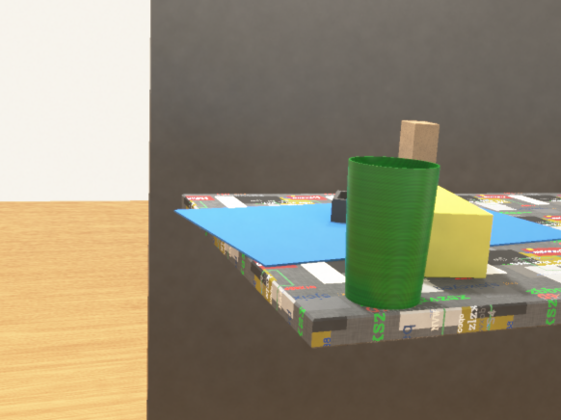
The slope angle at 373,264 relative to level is 87 deg.
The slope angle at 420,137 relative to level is 90 deg.
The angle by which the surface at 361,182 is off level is 89 deg.
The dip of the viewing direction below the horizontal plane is 11 deg.
